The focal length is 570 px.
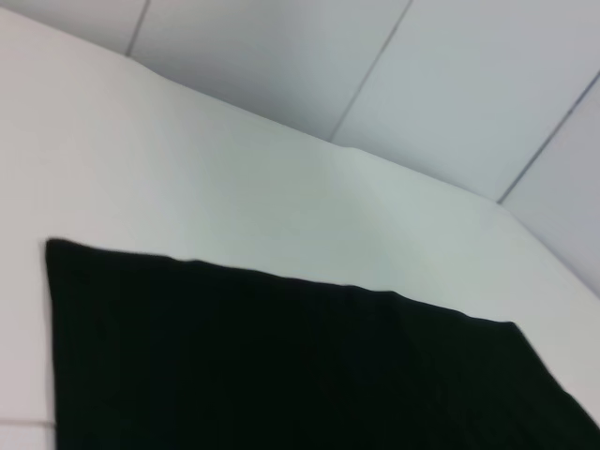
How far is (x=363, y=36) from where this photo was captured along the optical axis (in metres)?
0.83

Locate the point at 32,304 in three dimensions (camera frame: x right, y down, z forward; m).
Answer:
(-0.156, 0.046, 0.345)

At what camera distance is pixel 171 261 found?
17.44 inches

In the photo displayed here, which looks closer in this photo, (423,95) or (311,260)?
(311,260)

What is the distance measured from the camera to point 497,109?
1.00 metres

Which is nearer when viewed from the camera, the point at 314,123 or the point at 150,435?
the point at 150,435

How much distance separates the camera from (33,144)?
48.3 centimetres

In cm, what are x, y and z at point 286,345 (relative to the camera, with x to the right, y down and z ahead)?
(-0.5, 8.8, 42.7)

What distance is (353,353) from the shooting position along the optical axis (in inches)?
18.16

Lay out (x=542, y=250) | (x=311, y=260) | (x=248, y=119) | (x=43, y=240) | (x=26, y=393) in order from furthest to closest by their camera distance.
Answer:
(x=542, y=250) > (x=248, y=119) > (x=311, y=260) > (x=43, y=240) > (x=26, y=393)

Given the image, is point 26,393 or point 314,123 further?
point 314,123

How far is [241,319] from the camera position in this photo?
0.43m

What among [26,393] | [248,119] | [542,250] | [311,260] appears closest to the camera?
[26,393]

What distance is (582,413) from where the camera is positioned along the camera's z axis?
57.0 centimetres

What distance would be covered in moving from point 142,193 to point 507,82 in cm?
71.7

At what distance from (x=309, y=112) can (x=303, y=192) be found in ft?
0.79

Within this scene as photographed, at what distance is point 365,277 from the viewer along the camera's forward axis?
0.58m

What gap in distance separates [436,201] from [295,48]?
0.33 m

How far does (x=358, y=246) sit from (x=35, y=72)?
384 millimetres

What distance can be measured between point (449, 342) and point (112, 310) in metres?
0.33

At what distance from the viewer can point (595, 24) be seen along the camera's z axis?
3.136ft

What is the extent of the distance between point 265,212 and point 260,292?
14.6cm

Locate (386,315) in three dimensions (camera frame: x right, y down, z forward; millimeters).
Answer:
(87, 82, 536)
